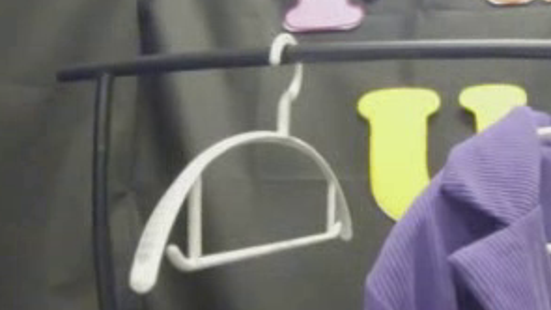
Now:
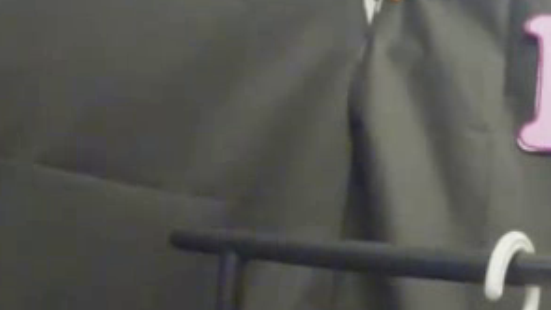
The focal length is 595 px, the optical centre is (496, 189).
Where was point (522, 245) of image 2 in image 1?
[288, 39]
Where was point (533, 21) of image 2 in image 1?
out of view
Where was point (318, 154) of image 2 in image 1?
[115, 47]
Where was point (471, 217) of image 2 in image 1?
[244, 89]
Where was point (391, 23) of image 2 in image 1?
out of view
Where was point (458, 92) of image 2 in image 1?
out of view
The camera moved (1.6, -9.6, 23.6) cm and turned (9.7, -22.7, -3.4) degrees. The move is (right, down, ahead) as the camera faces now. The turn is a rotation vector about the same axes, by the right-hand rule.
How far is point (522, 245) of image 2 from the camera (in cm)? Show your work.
Match in image 1: (288, 39)
Lens distortion: too large to triangulate
Estimated depth ≈ 28.9 cm
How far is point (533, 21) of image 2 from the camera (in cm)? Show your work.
Match in image 1: out of view, so can't triangulate
Estimated depth ≈ 109.8 cm
